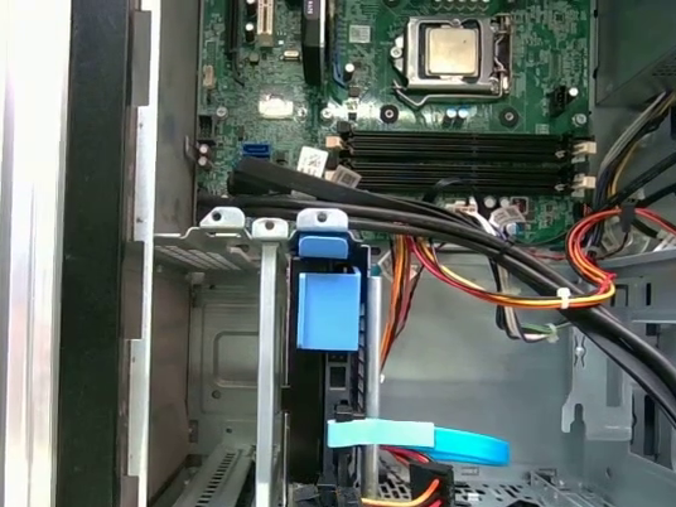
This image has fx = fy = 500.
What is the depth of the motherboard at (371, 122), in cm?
31.1
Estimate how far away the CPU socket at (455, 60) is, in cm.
31.0
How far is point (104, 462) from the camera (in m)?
0.154
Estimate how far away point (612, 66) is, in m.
0.302
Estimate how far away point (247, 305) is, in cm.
32.3
